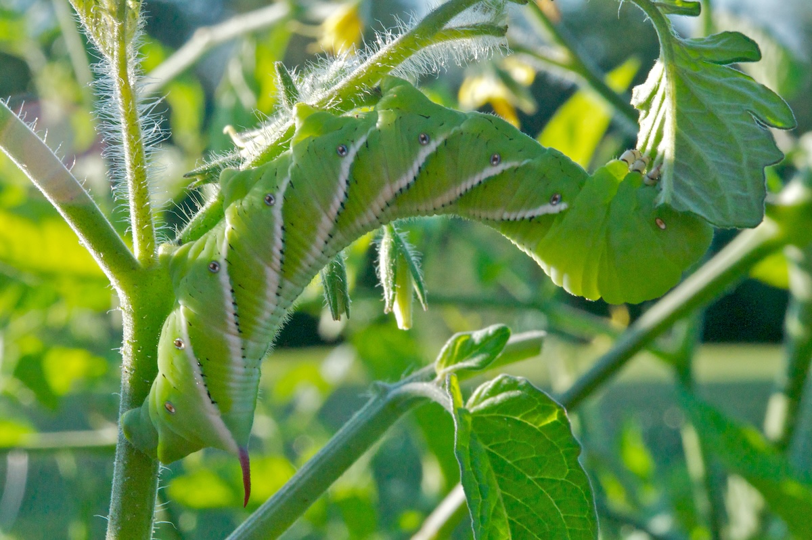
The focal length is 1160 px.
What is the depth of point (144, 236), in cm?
11.0
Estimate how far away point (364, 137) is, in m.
0.127
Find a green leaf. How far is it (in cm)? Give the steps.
Position in the image: (708, 125)
Edge pixels: (646, 0), (735, 226)
Apparent size = sqrt((735 - 646)**2 + (226 - 0)**2) = 243 px
Real size ~ 2.4 cm
Distance from the camera = focal length * real size / apparent size = 1160 * 2.4 / 243 = 11.5 cm
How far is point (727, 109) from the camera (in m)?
0.114
